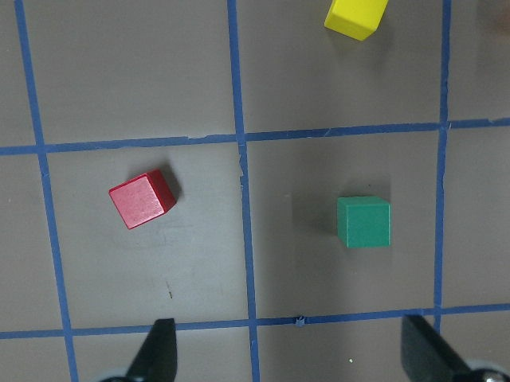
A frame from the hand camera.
Operator: Judging by the image, how wide do you think the red block is (cm)? Digits only.
Robot: 6.1
Operator: distance from camera to the red block (cm)? Digits only.
Robot: 40.3
